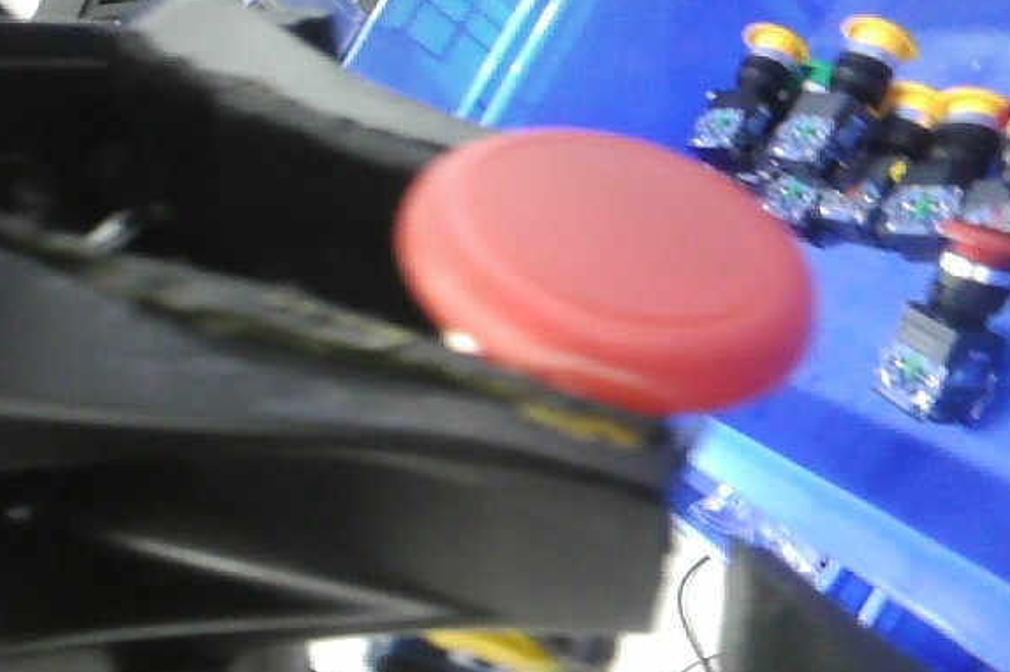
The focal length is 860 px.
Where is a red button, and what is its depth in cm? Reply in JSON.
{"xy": [604, 266], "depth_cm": 7.3}
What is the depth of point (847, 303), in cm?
44.8
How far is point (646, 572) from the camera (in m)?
0.077
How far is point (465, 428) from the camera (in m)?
0.068
